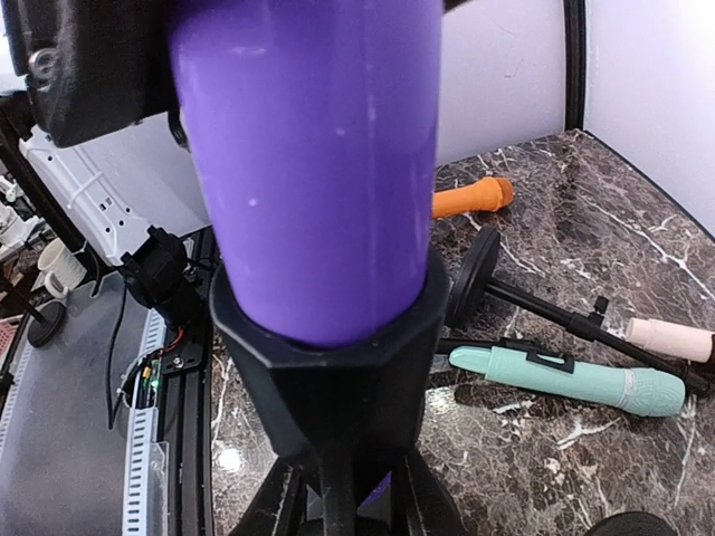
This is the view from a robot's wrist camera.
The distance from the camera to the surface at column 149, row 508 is 330 mm.
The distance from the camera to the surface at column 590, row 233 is 440 mm.
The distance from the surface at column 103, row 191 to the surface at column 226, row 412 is 296 mm.
